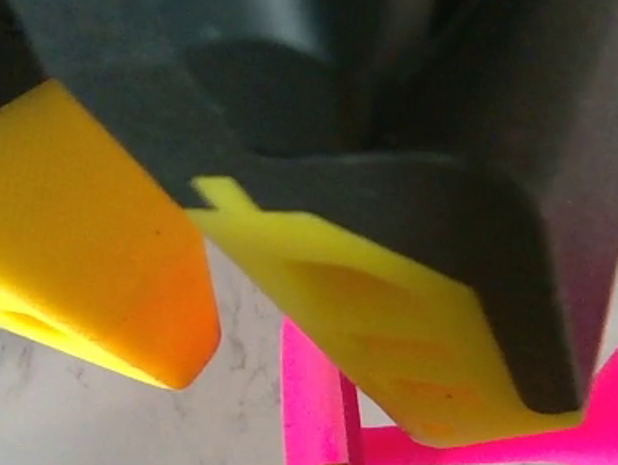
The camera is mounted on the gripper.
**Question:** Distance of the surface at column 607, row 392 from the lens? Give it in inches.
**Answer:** Roughly 4.7 inches.

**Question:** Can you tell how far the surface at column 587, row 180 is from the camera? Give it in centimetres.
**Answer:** Roughly 4.3 centimetres.

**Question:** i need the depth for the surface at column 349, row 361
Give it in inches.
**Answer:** Roughly 2.5 inches.

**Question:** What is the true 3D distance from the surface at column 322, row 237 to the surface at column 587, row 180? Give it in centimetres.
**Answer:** Roughly 1.9 centimetres.

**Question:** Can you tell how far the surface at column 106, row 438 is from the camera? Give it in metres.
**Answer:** Roughly 0.344 metres.

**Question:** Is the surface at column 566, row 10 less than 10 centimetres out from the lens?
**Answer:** Yes.

